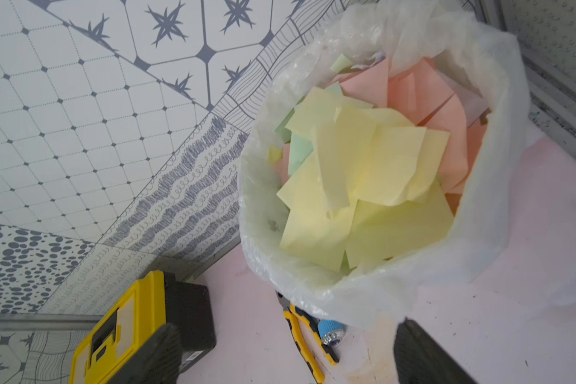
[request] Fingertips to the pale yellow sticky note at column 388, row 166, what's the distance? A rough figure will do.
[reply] approximately 5 in
